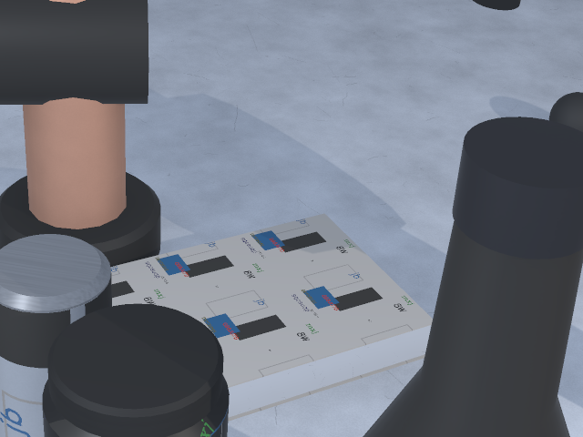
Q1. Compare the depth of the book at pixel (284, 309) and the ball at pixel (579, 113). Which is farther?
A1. ball

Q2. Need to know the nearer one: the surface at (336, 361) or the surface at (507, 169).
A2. surface at (507, 169)

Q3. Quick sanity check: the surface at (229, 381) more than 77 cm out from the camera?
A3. Nope.

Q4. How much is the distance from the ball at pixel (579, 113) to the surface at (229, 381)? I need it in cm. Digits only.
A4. 38.4

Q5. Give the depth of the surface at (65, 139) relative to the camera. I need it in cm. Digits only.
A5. 65.6

